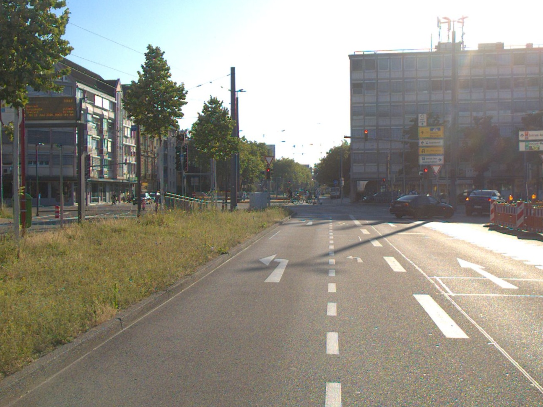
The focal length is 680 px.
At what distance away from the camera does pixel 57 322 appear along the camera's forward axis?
668 centimetres

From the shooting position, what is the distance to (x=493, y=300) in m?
9.76

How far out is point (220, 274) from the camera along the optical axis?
12.5 m

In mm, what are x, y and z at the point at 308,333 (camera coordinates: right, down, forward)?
(408, 1347, 7392)

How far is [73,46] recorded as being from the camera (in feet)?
39.2

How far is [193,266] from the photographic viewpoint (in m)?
12.2

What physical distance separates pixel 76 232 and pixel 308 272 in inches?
240

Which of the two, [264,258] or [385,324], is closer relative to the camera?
[385,324]

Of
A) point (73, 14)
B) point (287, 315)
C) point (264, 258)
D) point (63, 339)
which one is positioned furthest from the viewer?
point (264, 258)

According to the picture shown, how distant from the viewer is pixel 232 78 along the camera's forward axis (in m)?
39.5

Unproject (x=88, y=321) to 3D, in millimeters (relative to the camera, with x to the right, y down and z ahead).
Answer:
(-1917, 1177, 7183)

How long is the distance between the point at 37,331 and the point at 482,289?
7.14m

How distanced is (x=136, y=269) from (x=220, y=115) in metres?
20.1

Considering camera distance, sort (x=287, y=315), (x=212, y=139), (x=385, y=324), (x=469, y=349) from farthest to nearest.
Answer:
(x=212, y=139) > (x=287, y=315) > (x=385, y=324) > (x=469, y=349)

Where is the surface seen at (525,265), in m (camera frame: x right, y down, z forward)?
(5.46, 1.27, 14.45)

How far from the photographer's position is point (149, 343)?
6.82m

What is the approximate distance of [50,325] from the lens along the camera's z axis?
21.5 feet

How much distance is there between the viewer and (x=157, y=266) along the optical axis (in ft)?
38.4

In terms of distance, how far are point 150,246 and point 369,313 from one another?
8.03m

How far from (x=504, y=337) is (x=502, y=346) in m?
0.57

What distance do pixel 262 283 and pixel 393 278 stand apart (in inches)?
94.9

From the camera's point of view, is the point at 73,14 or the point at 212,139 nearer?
the point at 73,14
